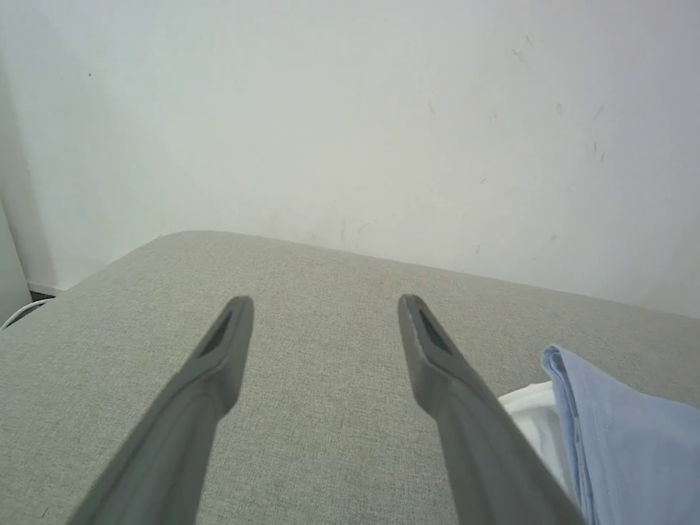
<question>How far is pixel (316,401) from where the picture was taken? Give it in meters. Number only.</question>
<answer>0.284</answer>
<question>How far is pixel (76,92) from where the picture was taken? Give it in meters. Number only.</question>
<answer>0.655</answer>
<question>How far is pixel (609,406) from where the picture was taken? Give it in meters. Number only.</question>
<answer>0.245</answer>
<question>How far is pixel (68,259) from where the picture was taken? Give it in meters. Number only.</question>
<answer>0.862</answer>
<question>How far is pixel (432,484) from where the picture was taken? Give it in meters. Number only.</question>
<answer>0.243</answer>
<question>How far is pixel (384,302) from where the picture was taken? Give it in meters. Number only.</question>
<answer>0.423</answer>
